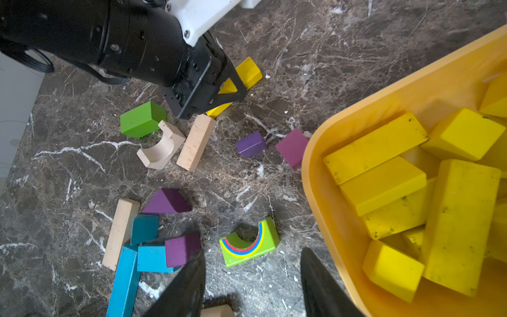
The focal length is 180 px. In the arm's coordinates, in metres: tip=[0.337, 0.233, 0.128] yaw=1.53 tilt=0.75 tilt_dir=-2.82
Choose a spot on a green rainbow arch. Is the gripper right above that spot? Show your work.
Green rainbow arch: at (248, 244)
Going straight down, the gripper lands at: (285, 228)
Error right in the image ≈ -0.040 m
Error up in the image ≈ -0.016 m
Image right, in the arm's axes = (cos(yaw), sin(yaw)) = (cos(1.53), sin(1.53)) = (0.041, 0.999)
Image up, in the arm's axes = (-sin(yaw), cos(yaw)) = (-0.999, 0.041)
Move = error right × image right + error up × image up = -0.040 × (0.041, 0.999) + (-0.016) × (-0.999, 0.041) = (0.014, -0.041) m
New position = tip + move = (0.337, 0.233) + (0.014, -0.041) = (0.351, 0.192) m
Distance to move = √(0.014² + (-0.041)²) = 0.043 m
Lined up (within 0.02 m)? 0.043 ≥ 0.02, so no
